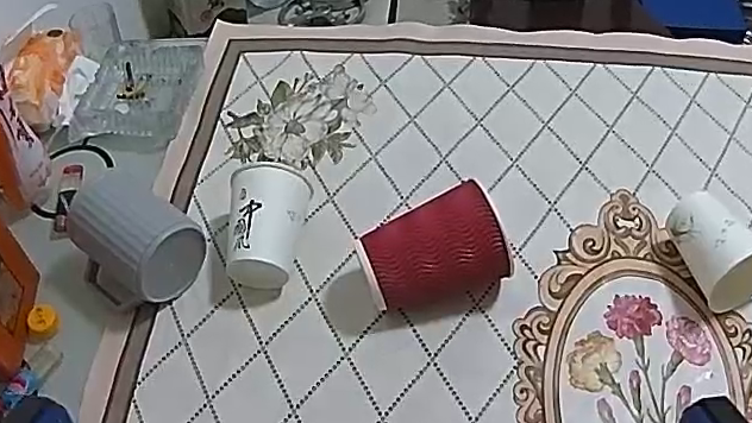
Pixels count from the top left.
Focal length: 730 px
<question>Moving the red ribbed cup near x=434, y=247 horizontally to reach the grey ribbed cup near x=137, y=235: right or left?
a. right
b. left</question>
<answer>b.</answer>
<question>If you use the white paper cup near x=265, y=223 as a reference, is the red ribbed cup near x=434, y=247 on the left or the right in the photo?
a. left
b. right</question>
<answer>b.</answer>
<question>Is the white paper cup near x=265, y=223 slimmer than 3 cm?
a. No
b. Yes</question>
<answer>a.</answer>
